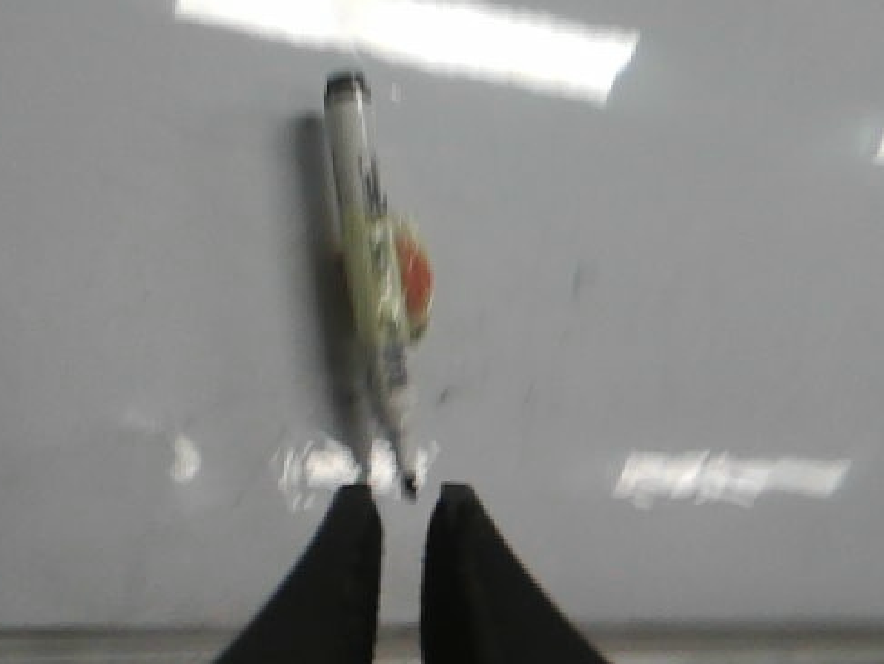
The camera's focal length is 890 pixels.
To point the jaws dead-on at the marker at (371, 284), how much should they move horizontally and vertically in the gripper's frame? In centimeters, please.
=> left by 1; down by 2
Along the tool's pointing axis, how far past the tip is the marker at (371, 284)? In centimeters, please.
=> 16
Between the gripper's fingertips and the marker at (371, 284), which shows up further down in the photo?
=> the gripper's fingertips
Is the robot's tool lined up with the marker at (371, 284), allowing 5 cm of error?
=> yes
